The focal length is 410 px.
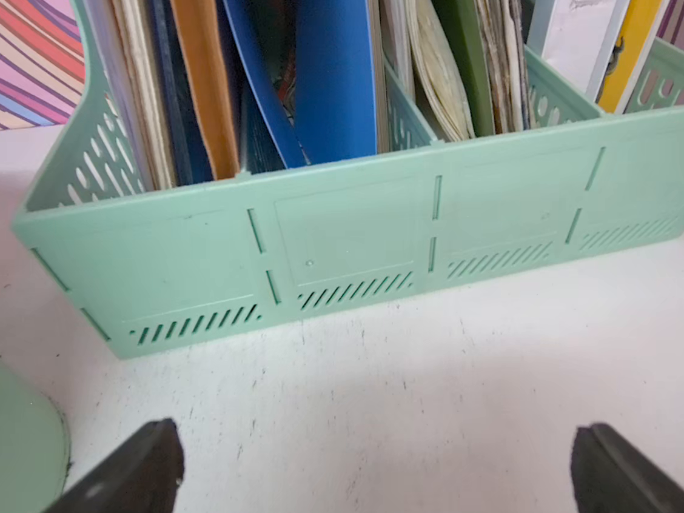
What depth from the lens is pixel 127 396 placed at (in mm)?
206

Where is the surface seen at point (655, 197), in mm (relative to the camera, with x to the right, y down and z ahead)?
(174, -30, 206)

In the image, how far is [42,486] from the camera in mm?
173

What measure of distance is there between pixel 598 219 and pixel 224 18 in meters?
0.204

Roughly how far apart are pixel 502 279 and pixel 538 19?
0.140 meters

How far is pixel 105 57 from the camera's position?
14.8 centimetres

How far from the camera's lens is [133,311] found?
0.200m

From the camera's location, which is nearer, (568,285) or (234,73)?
(234,73)

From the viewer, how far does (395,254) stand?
20.3cm

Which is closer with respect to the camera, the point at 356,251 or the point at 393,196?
the point at 393,196

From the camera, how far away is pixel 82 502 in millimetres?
78

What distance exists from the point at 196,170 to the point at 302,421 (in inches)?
4.55

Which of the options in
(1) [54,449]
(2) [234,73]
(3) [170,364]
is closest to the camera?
(2) [234,73]

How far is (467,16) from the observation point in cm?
17.0

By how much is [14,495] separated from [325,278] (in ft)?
0.427

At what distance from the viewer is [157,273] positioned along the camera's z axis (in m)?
0.186

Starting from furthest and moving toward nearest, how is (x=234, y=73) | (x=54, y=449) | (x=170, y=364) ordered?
(x=170, y=364) → (x=54, y=449) → (x=234, y=73)

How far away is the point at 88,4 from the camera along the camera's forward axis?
0.445 ft

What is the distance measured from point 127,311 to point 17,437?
0.053 meters

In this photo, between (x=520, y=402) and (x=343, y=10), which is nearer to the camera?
(x=343, y=10)

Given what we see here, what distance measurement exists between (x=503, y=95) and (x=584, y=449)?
153 mm

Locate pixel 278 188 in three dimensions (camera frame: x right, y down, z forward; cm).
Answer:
(-2.5, -2.6, 16.6)

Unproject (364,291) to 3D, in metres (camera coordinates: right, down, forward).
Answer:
(0.013, 0.017, 0.219)
